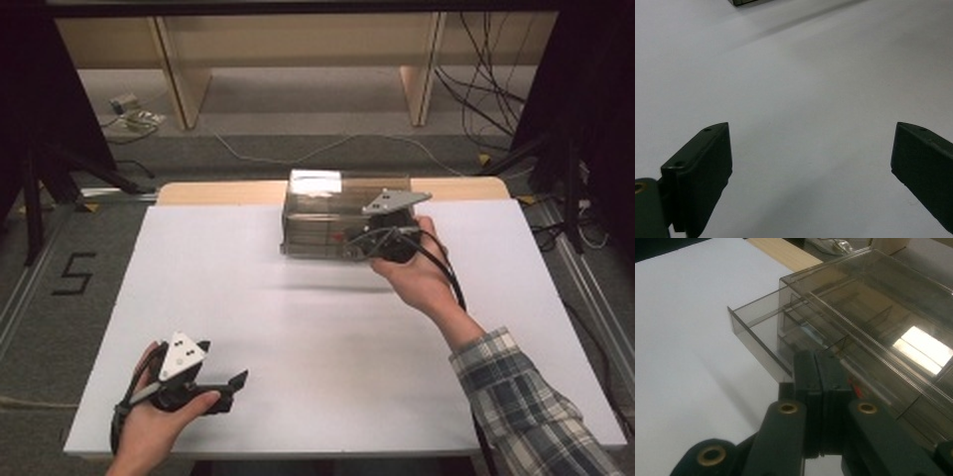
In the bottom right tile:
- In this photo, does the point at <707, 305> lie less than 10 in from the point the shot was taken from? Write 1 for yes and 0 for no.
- 0
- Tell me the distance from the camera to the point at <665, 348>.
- 11.5 in
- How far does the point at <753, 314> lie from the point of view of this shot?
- 8.4 in
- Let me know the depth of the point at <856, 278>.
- 9.7 in
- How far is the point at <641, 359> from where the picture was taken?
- 11.0 in
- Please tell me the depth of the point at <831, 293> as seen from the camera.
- 9.2 in
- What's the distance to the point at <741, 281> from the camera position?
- 15.3 in
